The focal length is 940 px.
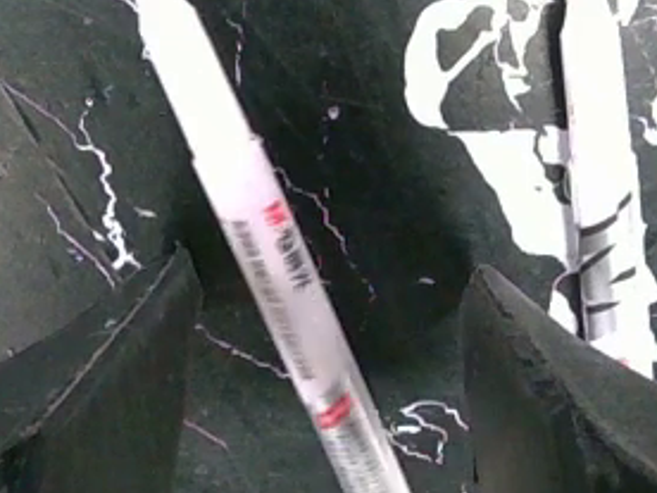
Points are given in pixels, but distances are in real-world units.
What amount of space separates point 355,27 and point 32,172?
0.05 m

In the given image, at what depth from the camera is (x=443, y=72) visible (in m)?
0.14

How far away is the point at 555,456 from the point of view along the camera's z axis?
0.09 metres

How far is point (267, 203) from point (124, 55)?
3.0cm

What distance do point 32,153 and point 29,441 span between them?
7.0cm

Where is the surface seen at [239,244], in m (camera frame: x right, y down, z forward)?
(-0.013, -0.001, 0.142)

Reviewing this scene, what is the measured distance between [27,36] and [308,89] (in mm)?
40

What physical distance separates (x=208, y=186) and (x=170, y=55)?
0.068ft

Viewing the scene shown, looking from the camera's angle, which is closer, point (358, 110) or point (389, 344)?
point (358, 110)

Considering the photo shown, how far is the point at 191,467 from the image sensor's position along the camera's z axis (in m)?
0.17

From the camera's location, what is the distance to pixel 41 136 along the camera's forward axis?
0.14 metres

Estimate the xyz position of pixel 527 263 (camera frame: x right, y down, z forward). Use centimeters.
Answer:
(3.2, 0.3, 15.3)

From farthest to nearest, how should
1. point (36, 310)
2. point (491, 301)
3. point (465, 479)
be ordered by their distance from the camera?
point (465, 479), point (36, 310), point (491, 301)

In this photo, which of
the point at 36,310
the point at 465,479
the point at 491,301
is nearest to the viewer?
the point at 491,301

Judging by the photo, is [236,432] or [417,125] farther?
[236,432]

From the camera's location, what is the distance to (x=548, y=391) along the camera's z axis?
0.10 m

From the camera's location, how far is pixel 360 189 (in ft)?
0.47

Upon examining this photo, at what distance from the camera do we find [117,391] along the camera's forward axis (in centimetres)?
10.2

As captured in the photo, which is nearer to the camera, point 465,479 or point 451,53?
point 451,53

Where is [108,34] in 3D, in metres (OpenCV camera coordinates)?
(-0.031, -0.030, 0.130)

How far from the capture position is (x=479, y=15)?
131 millimetres

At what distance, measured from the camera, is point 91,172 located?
14.1 centimetres
